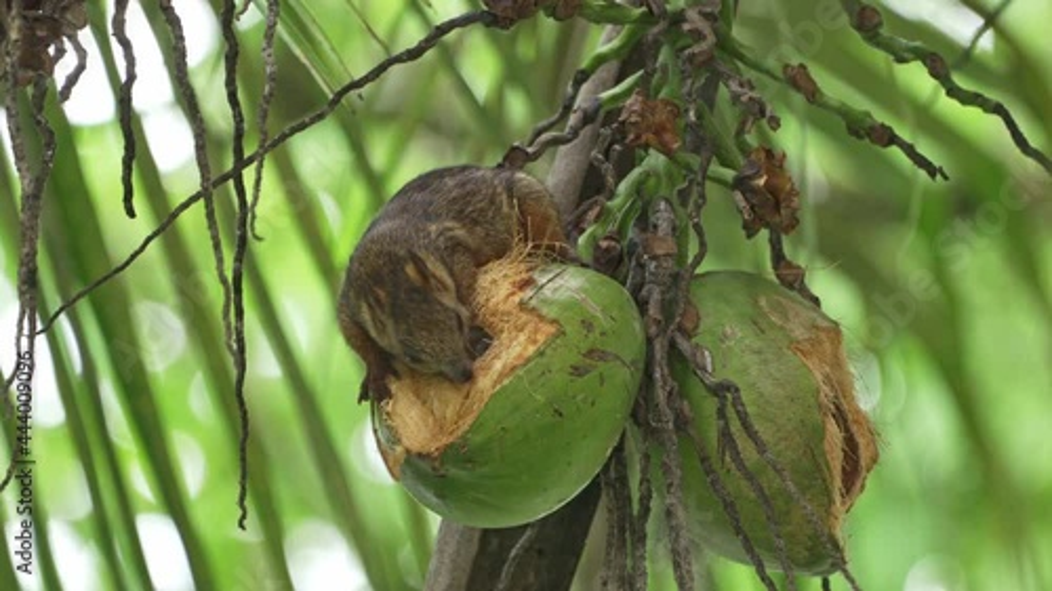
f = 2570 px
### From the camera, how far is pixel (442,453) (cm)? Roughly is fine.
About 166 cm

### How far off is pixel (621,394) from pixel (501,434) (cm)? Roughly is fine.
About 9 cm

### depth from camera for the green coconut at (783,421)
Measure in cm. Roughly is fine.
About 170 cm

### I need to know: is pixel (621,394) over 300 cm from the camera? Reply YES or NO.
NO

